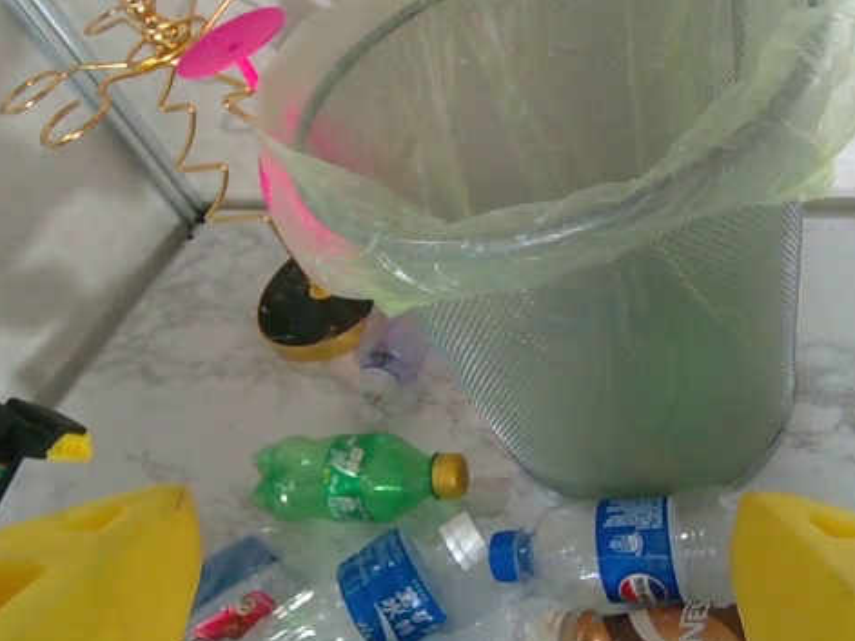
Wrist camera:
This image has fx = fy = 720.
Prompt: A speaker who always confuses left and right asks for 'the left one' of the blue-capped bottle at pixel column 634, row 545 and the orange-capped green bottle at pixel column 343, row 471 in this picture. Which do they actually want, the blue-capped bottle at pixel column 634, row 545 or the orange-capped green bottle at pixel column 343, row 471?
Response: The blue-capped bottle

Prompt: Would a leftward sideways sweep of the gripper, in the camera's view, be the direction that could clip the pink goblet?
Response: Yes

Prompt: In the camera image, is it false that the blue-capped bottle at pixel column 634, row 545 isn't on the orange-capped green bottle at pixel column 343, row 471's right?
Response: Yes

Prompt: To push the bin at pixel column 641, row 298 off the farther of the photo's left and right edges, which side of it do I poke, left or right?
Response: Right

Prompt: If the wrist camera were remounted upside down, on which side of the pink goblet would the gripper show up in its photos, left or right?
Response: Left

